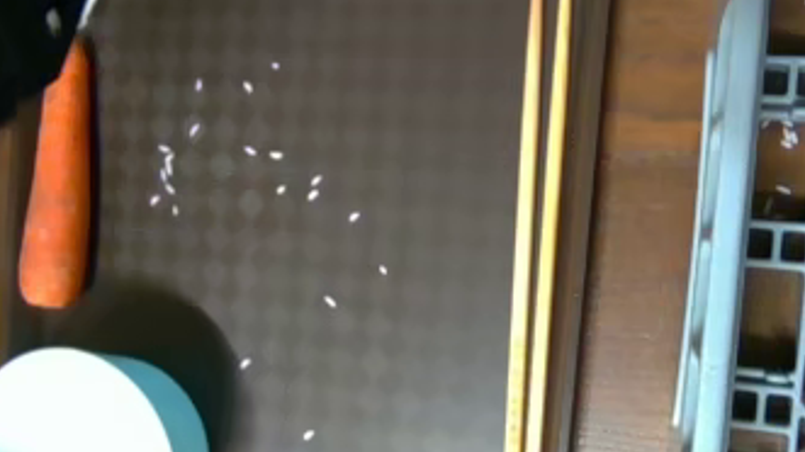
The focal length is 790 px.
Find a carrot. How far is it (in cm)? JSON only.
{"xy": [52, 266], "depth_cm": 38.8}
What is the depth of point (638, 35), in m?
0.345
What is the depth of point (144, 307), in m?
0.403
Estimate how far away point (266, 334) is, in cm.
38.9
